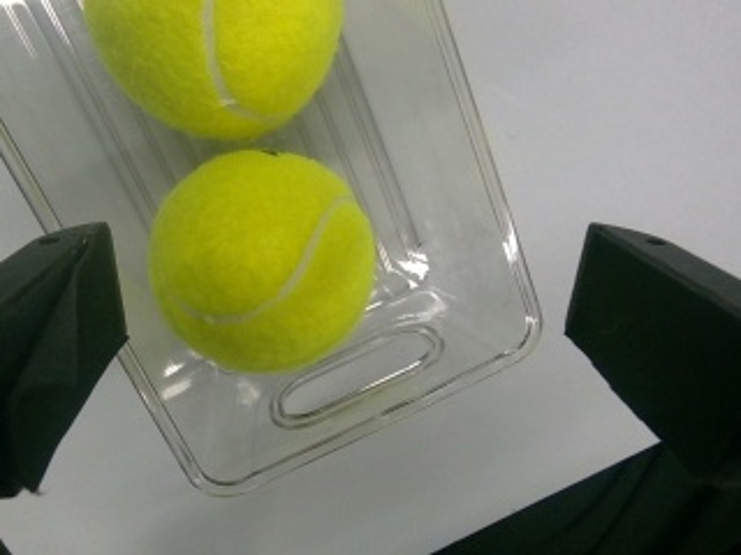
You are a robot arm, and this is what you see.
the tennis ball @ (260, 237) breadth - 0.06 meters
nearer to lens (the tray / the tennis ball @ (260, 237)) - the tennis ball
